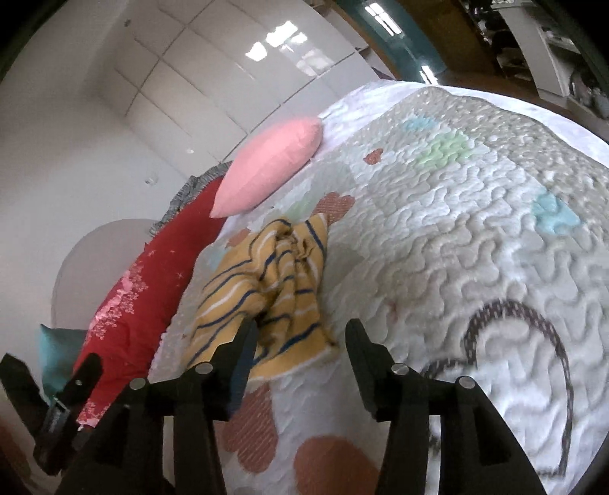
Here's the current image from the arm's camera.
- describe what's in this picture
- A tilted view of a bed with a quilted, heart-patterned cover, a crumpled yellow striped cloth, and red and pink pillows, with black gripper jaws in the foreground.
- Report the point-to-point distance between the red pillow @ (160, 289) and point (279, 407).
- approximately 59.7 centimeters
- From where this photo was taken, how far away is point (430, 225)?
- approximately 19.0 centimeters
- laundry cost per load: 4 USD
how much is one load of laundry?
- 4 USD
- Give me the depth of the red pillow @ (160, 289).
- approximately 61.5 centimeters
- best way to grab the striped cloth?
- Pinch a raised fold and lift
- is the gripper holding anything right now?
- No, the jaws look empty
